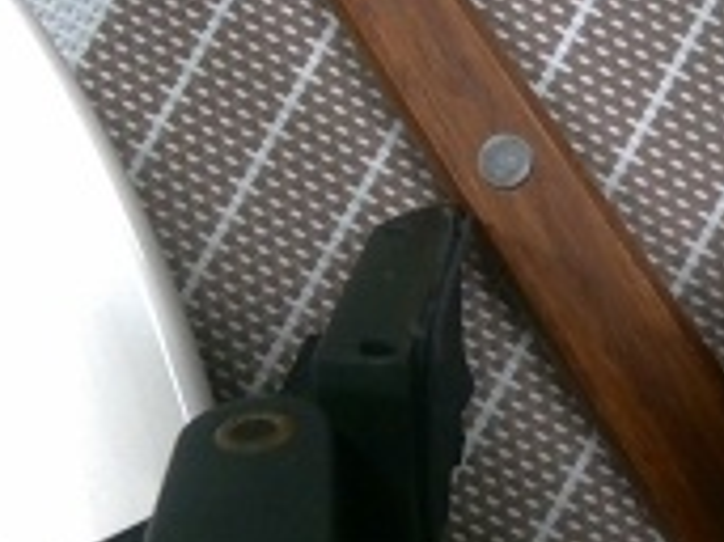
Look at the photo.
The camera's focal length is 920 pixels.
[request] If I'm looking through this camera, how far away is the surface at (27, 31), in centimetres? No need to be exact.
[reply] 8cm.
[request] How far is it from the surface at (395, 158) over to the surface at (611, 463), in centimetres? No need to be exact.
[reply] 5cm.
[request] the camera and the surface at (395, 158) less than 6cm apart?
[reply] No.
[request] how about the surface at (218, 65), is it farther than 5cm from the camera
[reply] Yes.
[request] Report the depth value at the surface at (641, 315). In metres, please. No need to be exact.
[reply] 0.09m.
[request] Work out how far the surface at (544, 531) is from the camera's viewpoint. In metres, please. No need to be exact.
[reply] 0.11m.
